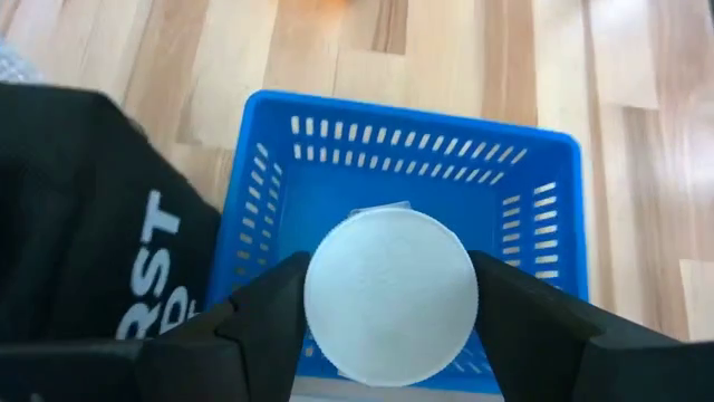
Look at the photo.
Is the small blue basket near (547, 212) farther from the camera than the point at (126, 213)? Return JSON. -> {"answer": true}
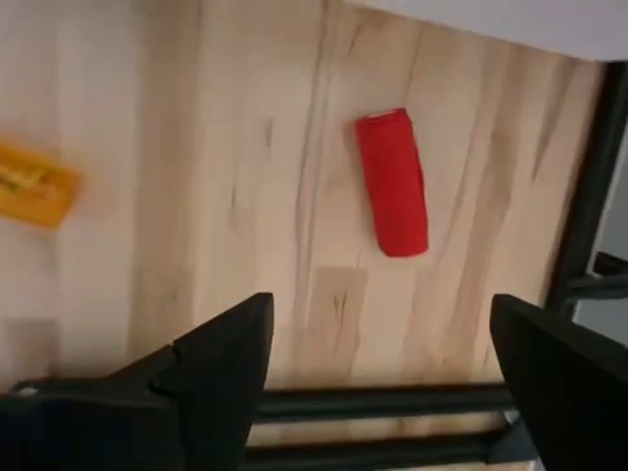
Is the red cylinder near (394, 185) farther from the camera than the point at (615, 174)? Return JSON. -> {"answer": false}
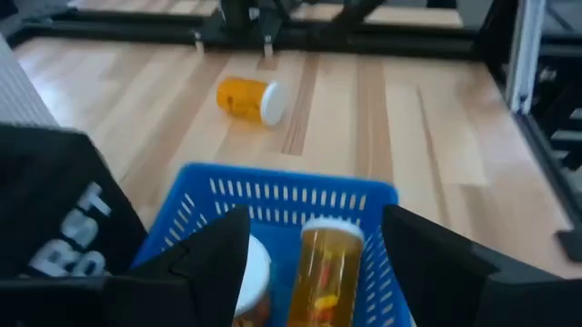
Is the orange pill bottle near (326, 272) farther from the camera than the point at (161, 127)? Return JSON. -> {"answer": false}
